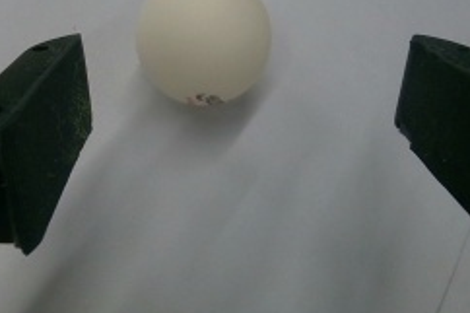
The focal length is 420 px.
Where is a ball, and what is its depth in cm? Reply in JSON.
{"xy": [204, 35], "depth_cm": 10.7}
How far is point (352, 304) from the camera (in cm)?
11.7
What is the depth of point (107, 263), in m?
0.11
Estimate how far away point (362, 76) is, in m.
0.15
